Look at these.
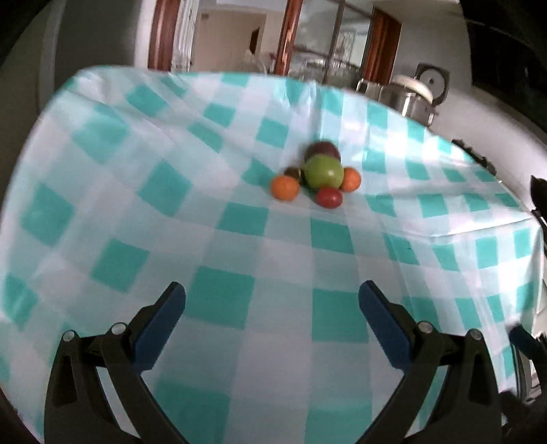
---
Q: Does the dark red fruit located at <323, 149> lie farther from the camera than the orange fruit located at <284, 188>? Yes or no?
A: yes
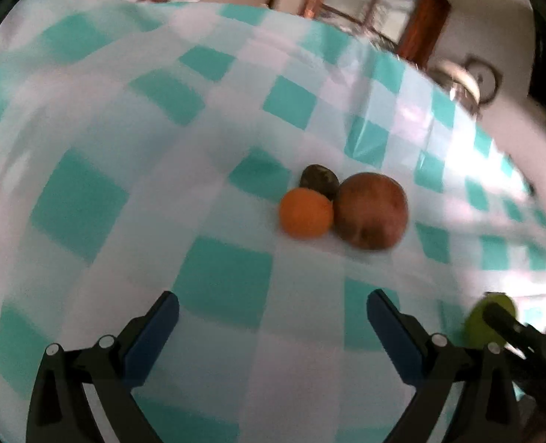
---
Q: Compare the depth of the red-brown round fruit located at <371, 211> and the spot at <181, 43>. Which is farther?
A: the spot at <181, 43>
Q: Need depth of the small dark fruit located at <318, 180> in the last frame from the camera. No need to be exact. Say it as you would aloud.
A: eight inches
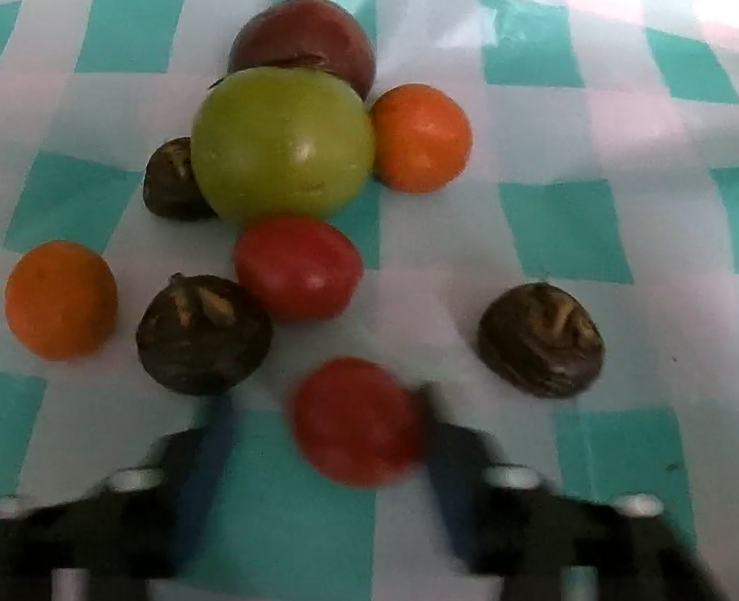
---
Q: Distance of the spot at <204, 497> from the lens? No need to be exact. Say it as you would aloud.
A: three inches
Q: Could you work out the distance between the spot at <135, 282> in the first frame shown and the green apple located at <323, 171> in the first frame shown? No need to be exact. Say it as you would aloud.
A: eleven inches
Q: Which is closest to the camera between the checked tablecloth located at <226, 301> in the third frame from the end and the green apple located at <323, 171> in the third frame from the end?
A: the checked tablecloth
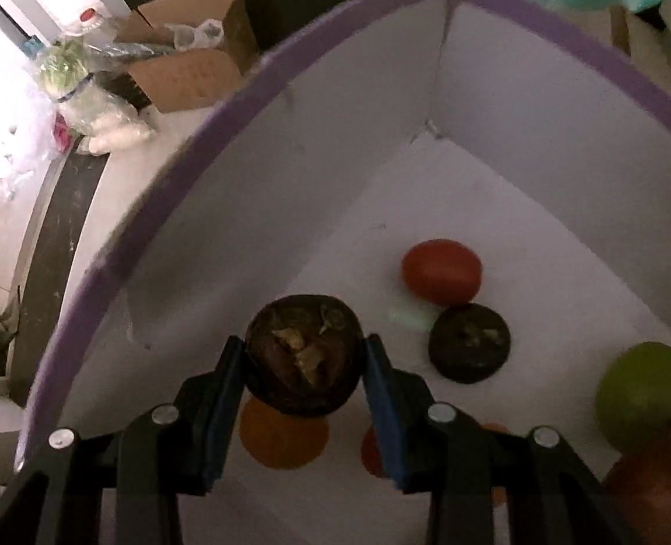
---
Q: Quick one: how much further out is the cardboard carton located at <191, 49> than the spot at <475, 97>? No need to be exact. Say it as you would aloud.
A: sixteen inches
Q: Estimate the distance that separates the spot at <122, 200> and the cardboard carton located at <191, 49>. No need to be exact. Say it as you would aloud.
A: fifteen inches
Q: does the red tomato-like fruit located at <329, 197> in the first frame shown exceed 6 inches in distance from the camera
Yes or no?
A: yes
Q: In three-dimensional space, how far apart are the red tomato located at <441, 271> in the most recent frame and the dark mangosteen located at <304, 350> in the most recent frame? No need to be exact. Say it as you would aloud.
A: three inches
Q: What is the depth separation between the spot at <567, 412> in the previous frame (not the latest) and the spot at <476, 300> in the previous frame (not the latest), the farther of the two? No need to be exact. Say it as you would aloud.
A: one inch
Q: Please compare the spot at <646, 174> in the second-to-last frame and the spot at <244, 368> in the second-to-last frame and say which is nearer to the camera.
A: the spot at <244, 368> in the second-to-last frame
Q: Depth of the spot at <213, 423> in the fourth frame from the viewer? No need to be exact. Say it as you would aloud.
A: three inches
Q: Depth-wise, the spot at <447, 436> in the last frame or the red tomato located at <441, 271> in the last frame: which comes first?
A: the spot at <447, 436> in the last frame
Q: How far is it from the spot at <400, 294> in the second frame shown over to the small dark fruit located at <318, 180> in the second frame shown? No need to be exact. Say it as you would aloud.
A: five inches
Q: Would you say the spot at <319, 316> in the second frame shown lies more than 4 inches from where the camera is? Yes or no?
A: yes
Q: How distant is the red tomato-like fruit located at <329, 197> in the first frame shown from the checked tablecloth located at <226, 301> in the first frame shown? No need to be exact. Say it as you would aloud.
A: eight inches
